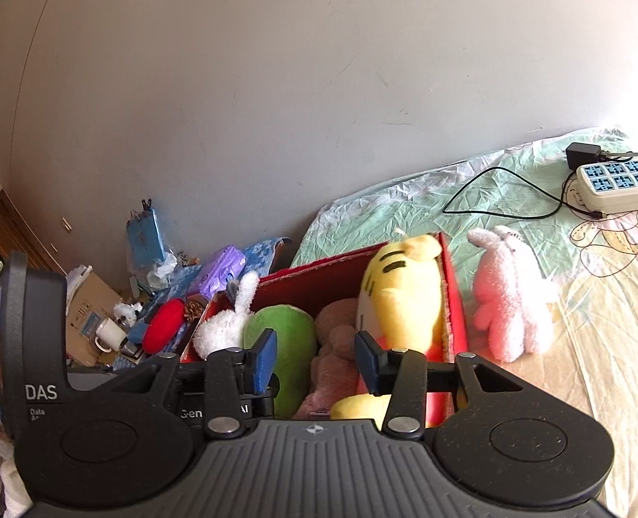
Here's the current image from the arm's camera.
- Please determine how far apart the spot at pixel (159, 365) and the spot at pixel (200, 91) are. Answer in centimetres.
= 75
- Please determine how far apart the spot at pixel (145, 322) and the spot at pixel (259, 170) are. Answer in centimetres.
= 60
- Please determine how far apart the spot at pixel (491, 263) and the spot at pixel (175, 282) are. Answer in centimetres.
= 96
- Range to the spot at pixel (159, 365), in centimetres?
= 8
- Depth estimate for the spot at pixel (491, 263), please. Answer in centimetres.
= 28
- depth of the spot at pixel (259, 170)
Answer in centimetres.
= 75
